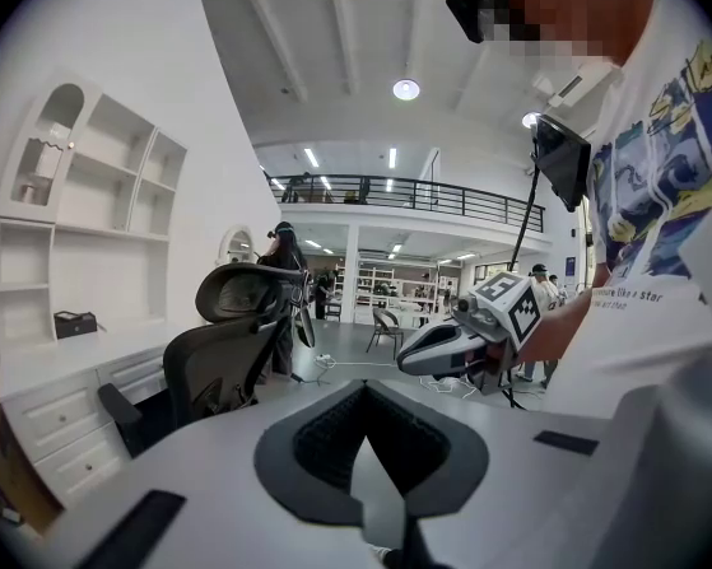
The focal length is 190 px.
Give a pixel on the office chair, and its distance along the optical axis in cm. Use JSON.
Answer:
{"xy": [222, 350], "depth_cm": 41.7}

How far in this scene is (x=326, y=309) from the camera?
4.854 metres

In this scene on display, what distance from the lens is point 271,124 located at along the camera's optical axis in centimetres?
413.1

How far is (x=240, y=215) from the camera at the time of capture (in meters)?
1.856

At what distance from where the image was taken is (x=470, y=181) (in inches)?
162.06

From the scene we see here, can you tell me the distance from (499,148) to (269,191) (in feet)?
18.127

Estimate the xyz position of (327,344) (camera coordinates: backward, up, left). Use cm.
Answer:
(-286.4, -91.9, 43.4)

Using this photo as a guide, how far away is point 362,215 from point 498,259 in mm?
4650

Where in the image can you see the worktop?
(51, 388)

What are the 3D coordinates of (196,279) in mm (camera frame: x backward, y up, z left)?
(-1385, 45, 1353)

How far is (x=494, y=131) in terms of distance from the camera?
342.3 centimetres

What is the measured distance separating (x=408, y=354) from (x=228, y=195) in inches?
84.24

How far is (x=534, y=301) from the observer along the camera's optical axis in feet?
0.621

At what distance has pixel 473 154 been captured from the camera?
3978 mm

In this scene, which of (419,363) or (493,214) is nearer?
(419,363)

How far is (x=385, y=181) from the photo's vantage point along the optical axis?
443.5cm

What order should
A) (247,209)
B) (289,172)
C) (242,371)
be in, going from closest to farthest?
(242,371), (247,209), (289,172)

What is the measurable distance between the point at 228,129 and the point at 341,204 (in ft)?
9.903

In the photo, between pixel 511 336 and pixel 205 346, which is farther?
pixel 205 346
